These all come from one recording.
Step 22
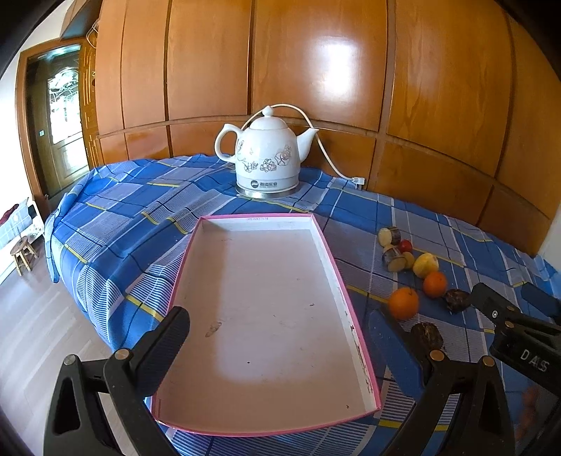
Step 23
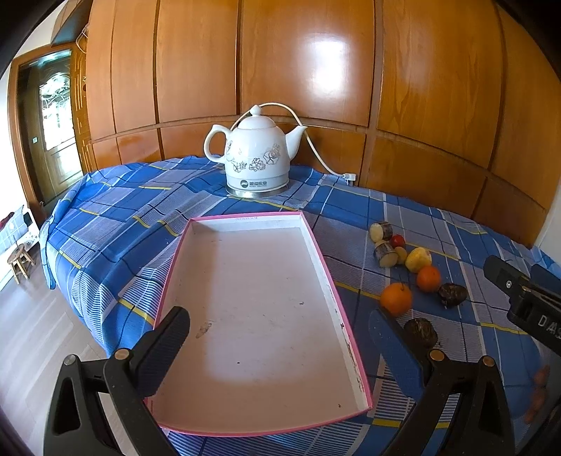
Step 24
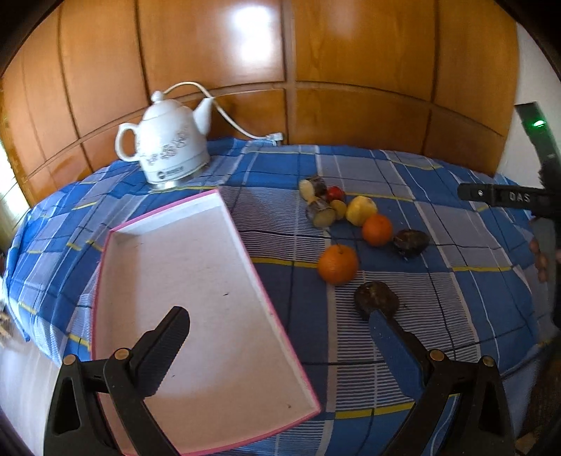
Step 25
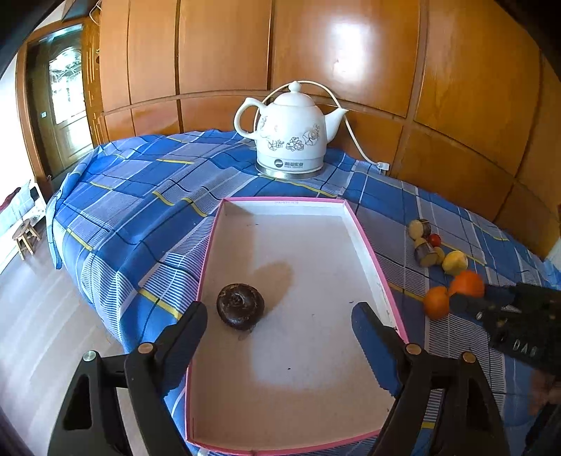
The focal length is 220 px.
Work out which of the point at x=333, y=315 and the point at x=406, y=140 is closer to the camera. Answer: The point at x=333, y=315
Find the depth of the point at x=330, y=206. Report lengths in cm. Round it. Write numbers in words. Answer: Thirty-two centimetres
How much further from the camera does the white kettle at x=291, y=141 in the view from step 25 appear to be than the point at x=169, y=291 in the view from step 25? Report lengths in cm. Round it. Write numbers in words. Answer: Fifteen centimetres
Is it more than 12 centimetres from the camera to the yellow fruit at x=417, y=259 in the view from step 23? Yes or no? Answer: Yes
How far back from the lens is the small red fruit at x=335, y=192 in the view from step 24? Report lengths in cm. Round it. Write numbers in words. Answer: Thirty-one centimetres
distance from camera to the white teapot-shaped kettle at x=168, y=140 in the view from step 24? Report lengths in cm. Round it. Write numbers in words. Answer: Thirty-three centimetres
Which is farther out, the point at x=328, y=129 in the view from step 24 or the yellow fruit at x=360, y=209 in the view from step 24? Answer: The point at x=328, y=129 in the view from step 24
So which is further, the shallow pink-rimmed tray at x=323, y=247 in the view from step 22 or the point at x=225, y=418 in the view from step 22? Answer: The shallow pink-rimmed tray at x=323, y=247 in the view from step 22
